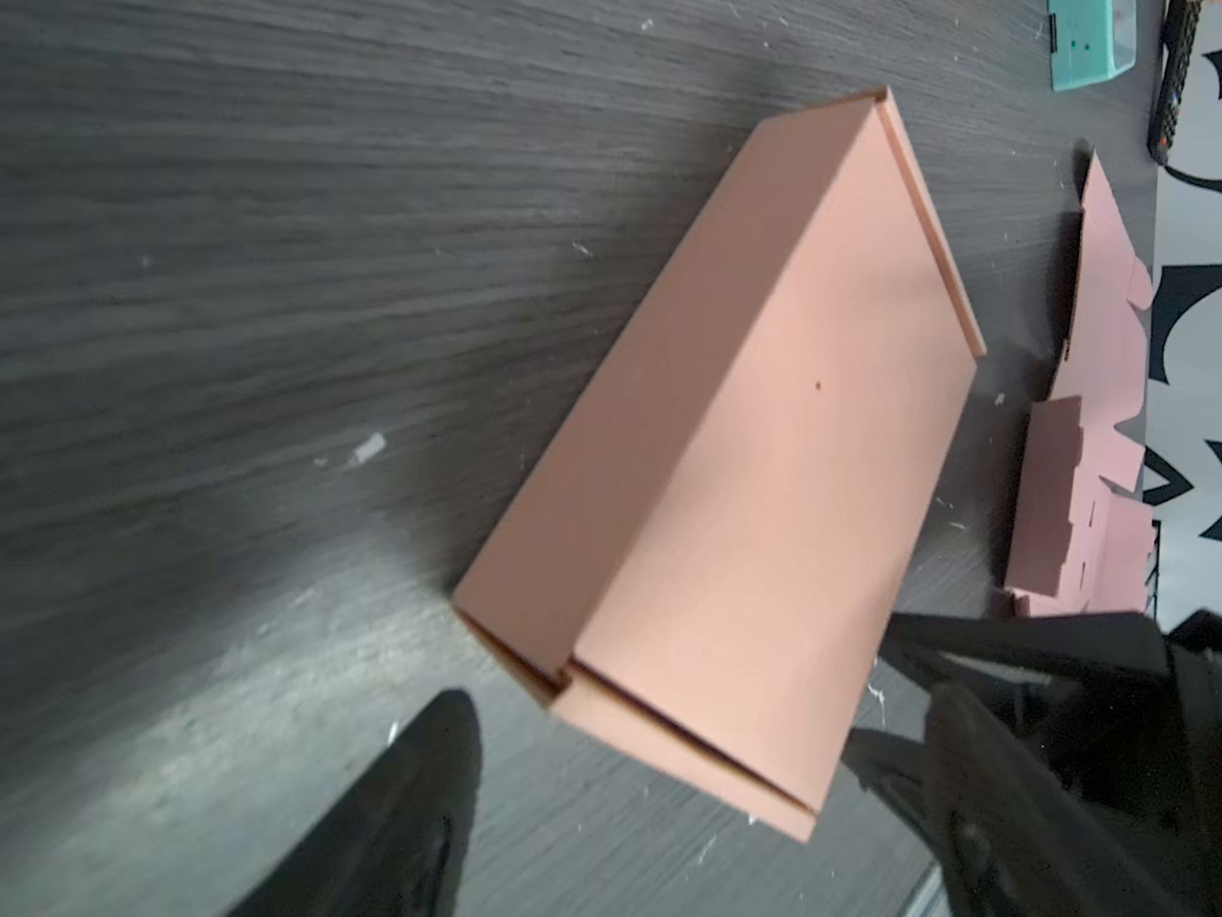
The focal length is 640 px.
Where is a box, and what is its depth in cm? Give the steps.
Location: (745, 453)
Endpoints: (614, 747), (912, 151)
Span in the image = √((912 − 614)² + (747 − 151)²) = 666 px
Real span ≈ 15.1 cm
Depth = focal length × real span / span in the image = 640 × 15.1 / 666 = 14.5 cm
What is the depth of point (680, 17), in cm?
16.9
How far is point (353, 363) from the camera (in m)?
0.119
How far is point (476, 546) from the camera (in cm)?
13.9
